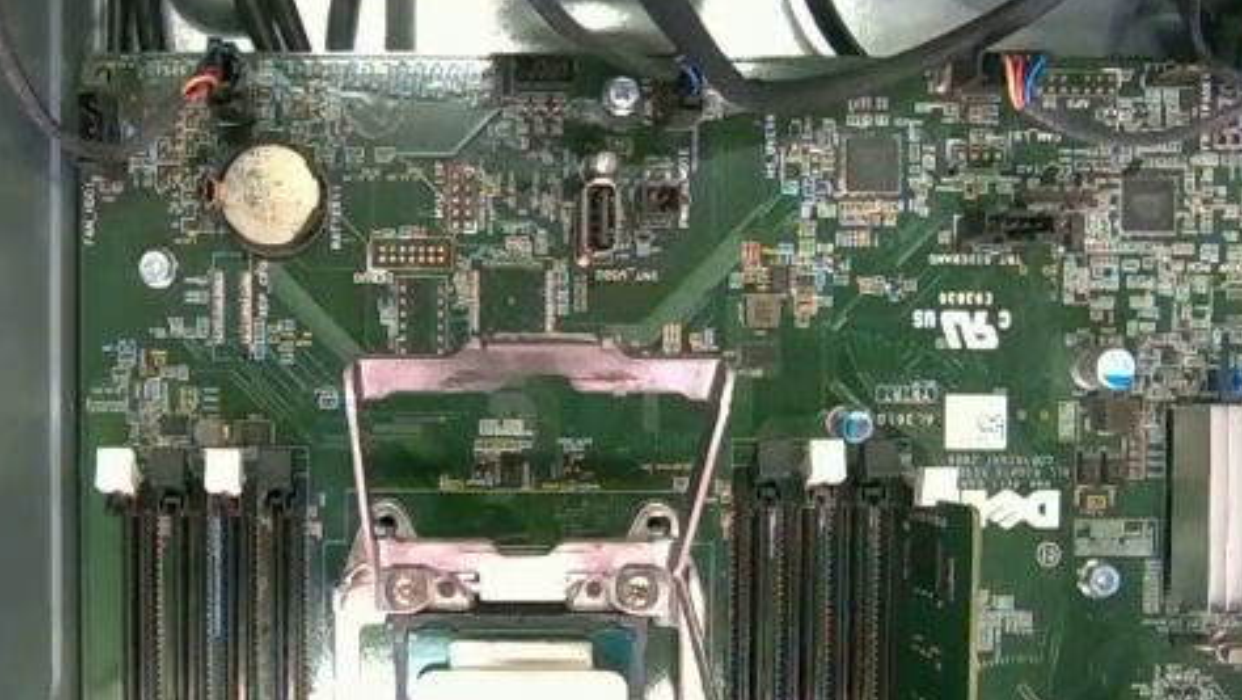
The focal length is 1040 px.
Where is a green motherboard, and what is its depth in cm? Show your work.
Position in the image: (960, 310)
Endpoints: (82, 503), (1174, 520)
Apparent size = sqrt((1174 - 82)^2 + (520 - 503)^2) = 1092 px
Physical size ≈ 23.0 cm
Distance from the camera = focal length * physical size / apparent size = 1040 * 23.0 / 1092 = 21.9 cm
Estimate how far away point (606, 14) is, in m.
0.227
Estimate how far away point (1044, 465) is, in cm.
21.7
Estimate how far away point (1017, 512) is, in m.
0.217
